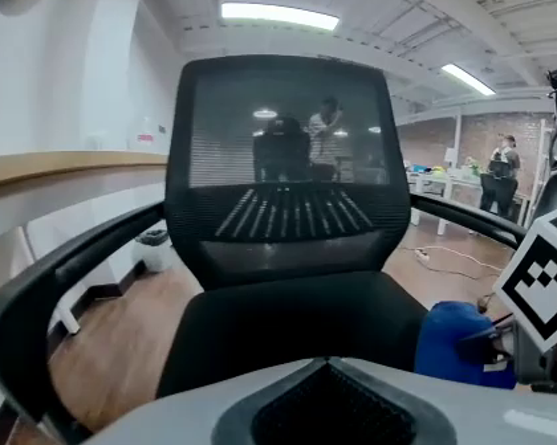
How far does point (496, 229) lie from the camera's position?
0.598ft

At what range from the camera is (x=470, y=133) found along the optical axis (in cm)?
311.0

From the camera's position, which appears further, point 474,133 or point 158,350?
point 474,133

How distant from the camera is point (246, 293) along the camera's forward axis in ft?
1.366

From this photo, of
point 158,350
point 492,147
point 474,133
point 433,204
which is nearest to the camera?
point 433,204

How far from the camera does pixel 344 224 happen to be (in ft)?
1.324

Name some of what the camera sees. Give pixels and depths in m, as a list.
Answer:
- cloth (454, 341): 0.151 m
- seat (295, 321): 0.326 m

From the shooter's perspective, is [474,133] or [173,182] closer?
[173,182]

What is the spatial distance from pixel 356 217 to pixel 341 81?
331mm

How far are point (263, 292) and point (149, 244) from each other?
1424mm

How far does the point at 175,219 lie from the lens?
0.357 meters

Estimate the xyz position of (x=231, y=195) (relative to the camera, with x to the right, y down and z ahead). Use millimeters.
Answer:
(-87, -51, 382)

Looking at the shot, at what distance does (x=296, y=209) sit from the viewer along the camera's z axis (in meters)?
0.403

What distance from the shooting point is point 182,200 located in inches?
14.18

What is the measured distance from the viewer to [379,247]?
42.1cm

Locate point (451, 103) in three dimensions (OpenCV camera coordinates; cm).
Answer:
(368.2, -297.0, 334.0)

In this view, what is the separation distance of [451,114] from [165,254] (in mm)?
5827

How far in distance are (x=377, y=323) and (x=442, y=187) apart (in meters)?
3.165
